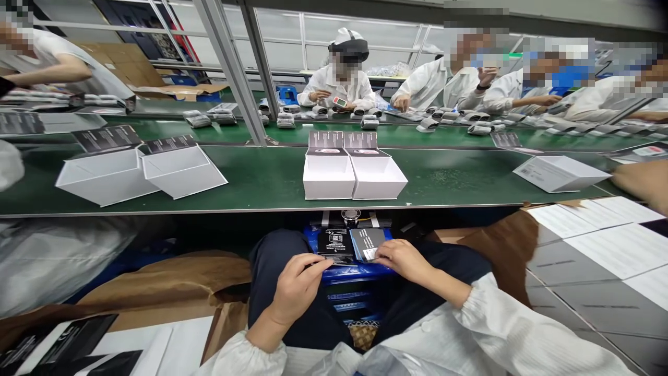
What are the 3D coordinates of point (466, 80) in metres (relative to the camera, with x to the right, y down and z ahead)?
(0.859, -0.936, 1.090)

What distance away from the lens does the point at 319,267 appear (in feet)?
0.86

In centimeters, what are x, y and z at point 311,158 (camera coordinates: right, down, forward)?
(-7.0, -8.8, 41.5)

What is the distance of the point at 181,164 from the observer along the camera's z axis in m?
0.40

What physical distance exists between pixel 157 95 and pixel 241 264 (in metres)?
3.37

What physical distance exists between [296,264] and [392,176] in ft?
0.97

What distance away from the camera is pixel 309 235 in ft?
1.76

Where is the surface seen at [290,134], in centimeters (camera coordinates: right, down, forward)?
(-23.9, -32.8, 79.1)

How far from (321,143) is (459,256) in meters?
0.60

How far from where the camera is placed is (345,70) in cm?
109.7

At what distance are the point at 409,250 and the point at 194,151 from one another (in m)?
0.61

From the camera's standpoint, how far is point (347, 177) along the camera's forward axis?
0.37 metres

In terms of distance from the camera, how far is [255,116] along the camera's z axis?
19.78 inches

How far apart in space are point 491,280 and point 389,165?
1.384 feet

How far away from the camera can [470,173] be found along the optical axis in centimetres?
55.0

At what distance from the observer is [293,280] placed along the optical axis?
0.811ft

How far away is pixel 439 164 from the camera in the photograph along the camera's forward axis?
156.8 centimetres
